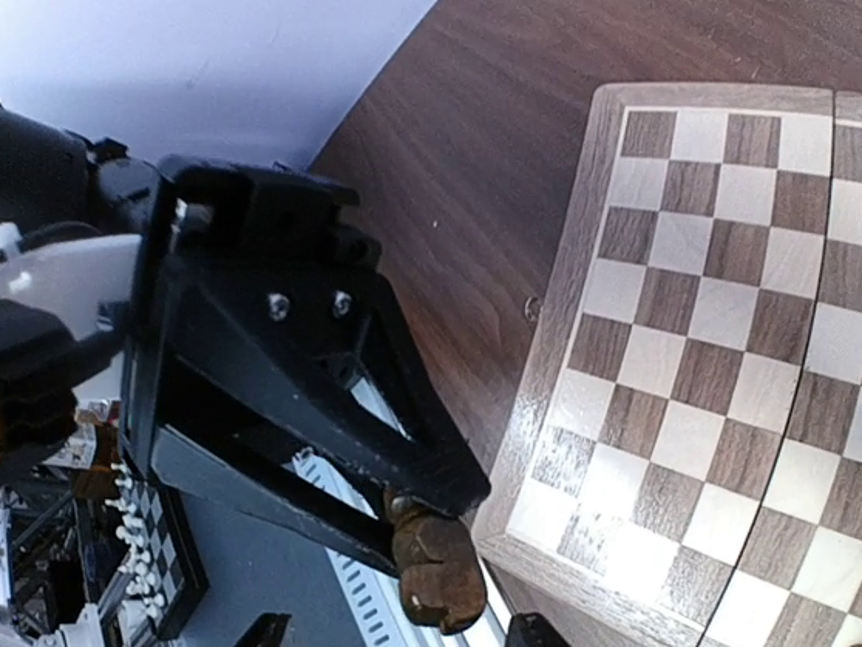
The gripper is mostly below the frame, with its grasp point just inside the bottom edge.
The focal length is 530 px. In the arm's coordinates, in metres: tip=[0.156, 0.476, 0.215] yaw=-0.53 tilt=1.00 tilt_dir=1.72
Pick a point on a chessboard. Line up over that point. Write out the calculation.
Chessboard: at (685, 477)
Spot straight below the gripper: (661, 553)
Error right in the image: about 0.014 m
Error up in the image: about 0.035 m
Image right, in the arm's axes = (cos(yaw), sin(yaw)) = (cos(-0.53), sin(-0.53)) = (0.863, -0.506)
Image up, in the arm's axes = (-sin(yaw), cos(yaw)) = (0.506, 0.863)
Move = error right * image right + error up * image up = 0.014 * (0.863, -0.506) + 0.035 * (0.506, 0.863) = (0.030, 0.023) m
Target = tip + move = (0.156, 0.476) + (0.030, 0.023) = (0.186, 0.499) m
Length of the move = sqrt(0.030^2 + 0.023^2) = 0.038 m
Lined up to begin with (within 0.02 m)? 0.038 >= 0.02, so no
